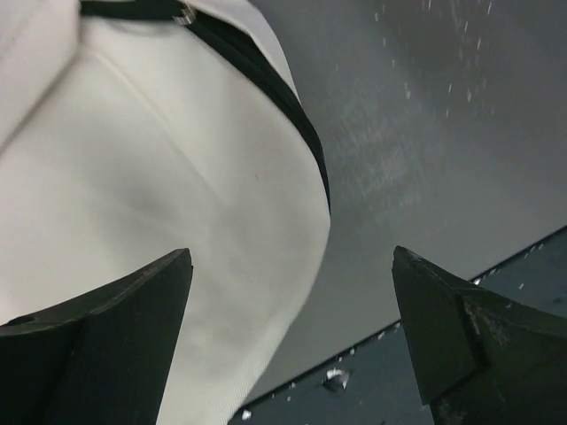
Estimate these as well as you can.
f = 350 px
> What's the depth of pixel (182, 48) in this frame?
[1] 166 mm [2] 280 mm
[1]
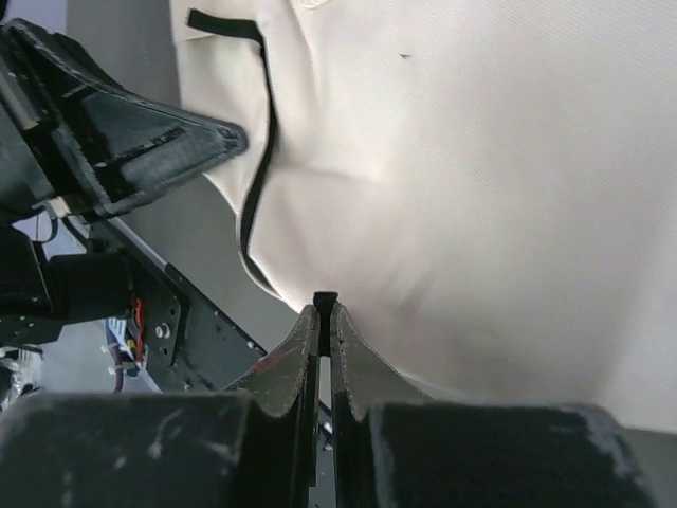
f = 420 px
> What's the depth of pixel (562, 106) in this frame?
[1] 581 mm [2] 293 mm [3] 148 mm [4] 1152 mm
[3]
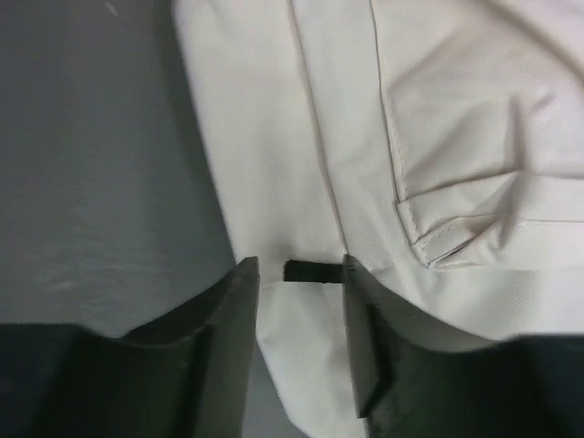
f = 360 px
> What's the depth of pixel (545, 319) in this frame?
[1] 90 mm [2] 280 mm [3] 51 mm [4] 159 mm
[4]
